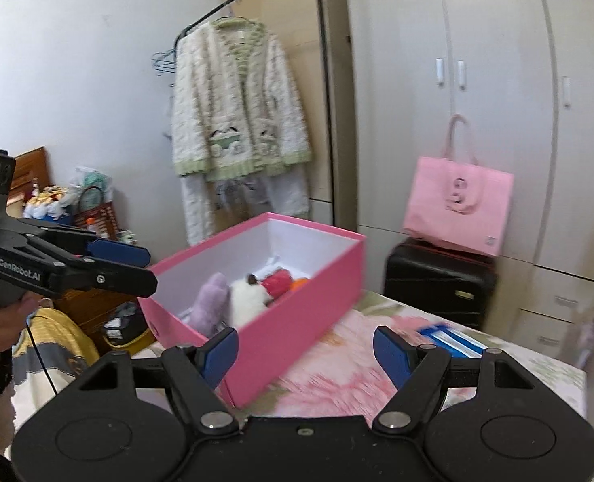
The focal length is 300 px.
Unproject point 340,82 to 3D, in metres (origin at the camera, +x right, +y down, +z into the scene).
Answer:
(0.182, -0.686, 1.164)

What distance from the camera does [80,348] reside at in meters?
0.833

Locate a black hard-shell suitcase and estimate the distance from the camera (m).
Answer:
[437,278], 0.811 m

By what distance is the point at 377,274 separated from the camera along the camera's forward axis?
1210mm

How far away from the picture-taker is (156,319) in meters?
0.342

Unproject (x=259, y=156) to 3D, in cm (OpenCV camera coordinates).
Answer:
(-14.5, -32.9, 112.7)

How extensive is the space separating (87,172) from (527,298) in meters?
1.911

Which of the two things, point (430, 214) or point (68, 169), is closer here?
point (430, 214)

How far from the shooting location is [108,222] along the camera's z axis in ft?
3.806

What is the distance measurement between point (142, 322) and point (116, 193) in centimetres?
70.0

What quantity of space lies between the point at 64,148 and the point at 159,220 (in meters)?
0.684

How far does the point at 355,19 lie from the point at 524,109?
25.50 inches

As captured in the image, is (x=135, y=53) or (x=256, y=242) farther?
(x=135, y=53)

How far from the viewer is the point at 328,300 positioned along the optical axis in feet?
1.276

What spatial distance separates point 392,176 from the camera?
1.022 m

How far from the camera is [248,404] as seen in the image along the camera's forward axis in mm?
305

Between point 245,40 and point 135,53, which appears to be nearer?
point 245,40

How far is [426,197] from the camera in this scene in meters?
0.866
